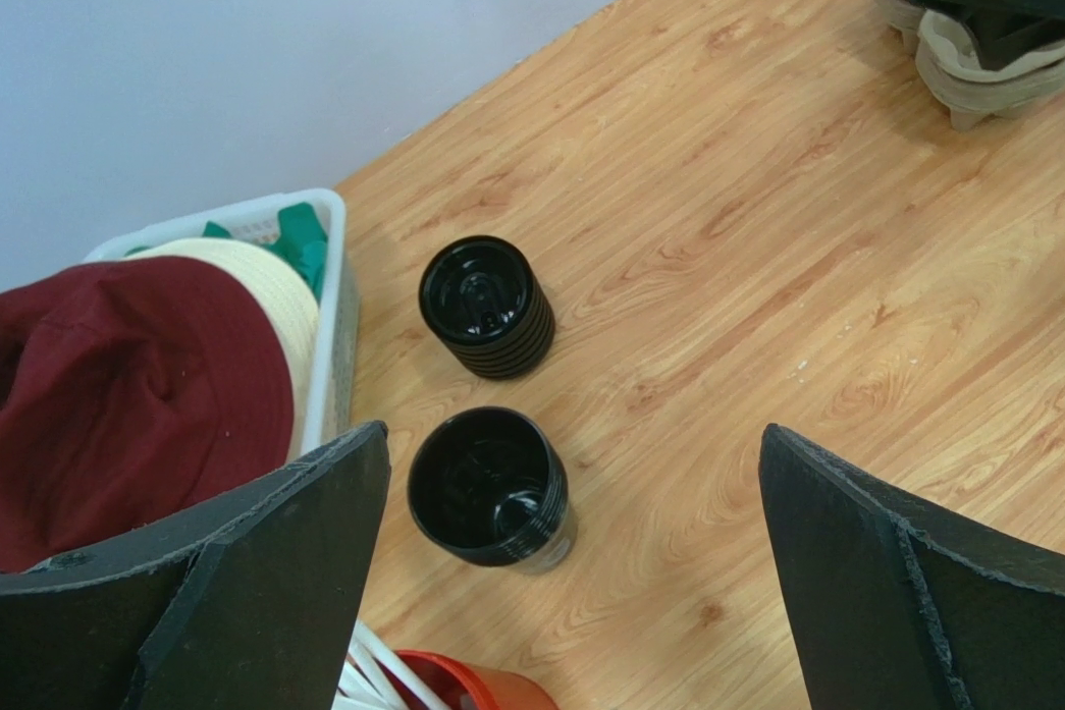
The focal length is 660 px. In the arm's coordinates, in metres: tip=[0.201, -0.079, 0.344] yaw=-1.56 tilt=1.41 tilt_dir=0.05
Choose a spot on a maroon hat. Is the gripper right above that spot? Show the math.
Maroon hat: at (106, 404)
Going straight down, the gripper lands at: (694, 644)
Offset right in the image ≈ -0.323 m
Offset up in the image ≈ 0.113 m
Image right, in the arm's axes = (cos(yaw), sin(yaw)) = (cos(-1.56), sin(-1.56)) = (0.011, -1.000)
Image up, in the arm's axes = (-sin(yaw), cos(yaw)) = (1.000, 0.011)
Move = offset right * image right + offset up * image up = -0.323 * (0.011, -1.000) + 0.113 * (1.000, 0.011) = (0.109, 0.324) m
Goal = tip + move = (0.201, -0.079) + (0.109, 0.324) = (0.310, 0.245) m
Length of the move = sqrt(0.109^2 + 0.324^2) = 0.342 m
Lined up (within 0.02 m)? 0.342 >= 0.02, so no
